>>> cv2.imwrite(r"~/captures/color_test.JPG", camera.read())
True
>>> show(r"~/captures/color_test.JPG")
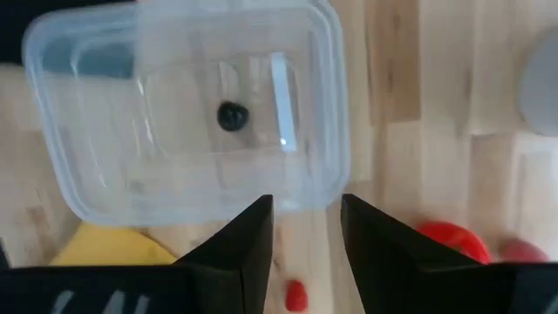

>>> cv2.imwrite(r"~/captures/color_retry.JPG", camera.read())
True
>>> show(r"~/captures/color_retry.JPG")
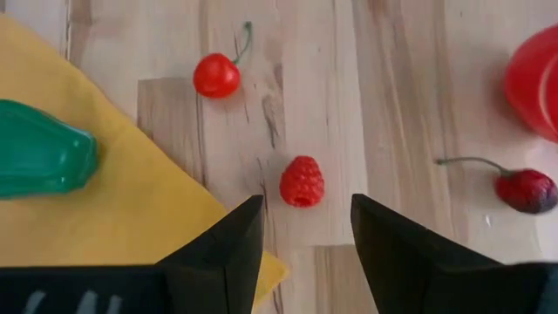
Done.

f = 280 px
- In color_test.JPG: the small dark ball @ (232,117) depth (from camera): 23 centimeters
